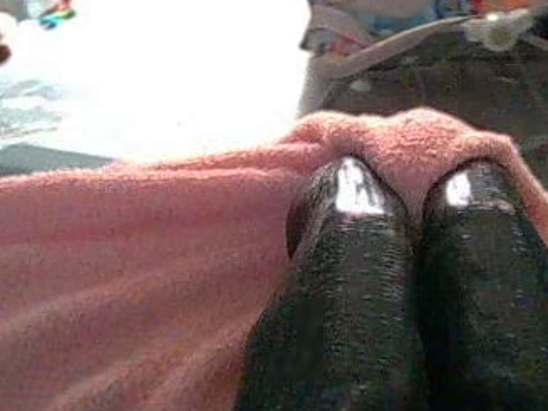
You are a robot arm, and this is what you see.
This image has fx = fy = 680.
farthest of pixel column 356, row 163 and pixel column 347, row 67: Pixel column 347, row 67
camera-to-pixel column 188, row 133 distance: 1.486m
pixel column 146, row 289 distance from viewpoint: 0.111m
